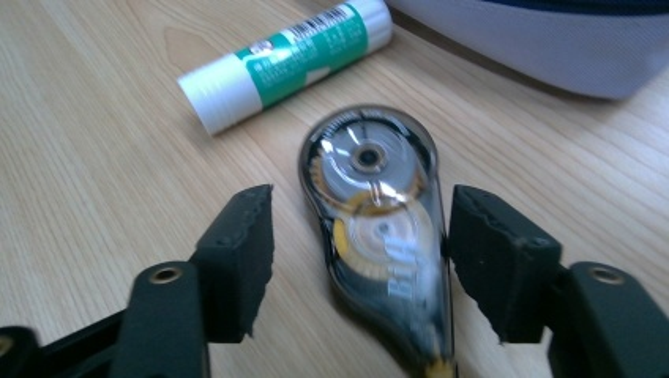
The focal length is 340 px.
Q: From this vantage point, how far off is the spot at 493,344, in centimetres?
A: 10.0 centimetres
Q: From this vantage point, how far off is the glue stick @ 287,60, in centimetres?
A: 14.1 centimetres
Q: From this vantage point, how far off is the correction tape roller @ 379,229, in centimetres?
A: 9.3 centimetres
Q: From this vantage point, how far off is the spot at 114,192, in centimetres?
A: 13.9 centimetres
